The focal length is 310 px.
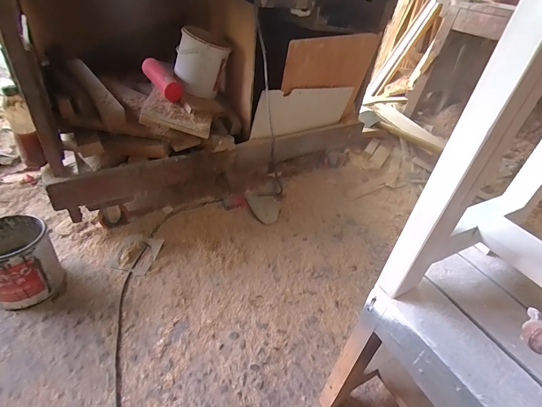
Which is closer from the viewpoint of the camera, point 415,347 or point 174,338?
point 415,347

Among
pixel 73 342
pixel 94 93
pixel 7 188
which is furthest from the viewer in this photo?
pixel 7 188

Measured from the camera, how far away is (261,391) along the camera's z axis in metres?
0.766

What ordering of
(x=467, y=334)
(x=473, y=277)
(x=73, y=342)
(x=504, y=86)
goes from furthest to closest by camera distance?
(x=73, y=342) → (x=473, y=277) → (x=467, y=334) → (x=504, y=86)

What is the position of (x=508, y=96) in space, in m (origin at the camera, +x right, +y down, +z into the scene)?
(0.215, -0.097, 0.280)

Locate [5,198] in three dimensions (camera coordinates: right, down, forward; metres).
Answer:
(-1.067, -0.020, 1.238)

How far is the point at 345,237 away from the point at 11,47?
3.656ft

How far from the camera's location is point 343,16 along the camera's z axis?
121.8cm

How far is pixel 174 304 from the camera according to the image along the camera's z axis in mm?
925

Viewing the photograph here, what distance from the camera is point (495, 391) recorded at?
37.7cm

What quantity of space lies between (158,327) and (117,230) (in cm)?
43.3

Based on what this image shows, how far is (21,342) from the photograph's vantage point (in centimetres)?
82.3

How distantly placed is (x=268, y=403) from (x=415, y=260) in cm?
56.3

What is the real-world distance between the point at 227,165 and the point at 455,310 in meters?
0.960

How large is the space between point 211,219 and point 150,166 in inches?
11.85

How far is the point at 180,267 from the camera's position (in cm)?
103.4

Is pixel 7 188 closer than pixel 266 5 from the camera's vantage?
No

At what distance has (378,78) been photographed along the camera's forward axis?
2.517 metres

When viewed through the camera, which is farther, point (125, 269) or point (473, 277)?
point (125, 269)

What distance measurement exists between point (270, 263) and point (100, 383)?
1.887 feet

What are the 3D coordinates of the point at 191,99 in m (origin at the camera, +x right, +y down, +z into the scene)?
(-0.288, -0.379, 1.124)

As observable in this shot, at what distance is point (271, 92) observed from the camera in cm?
107.6

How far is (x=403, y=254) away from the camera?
42.8 cm
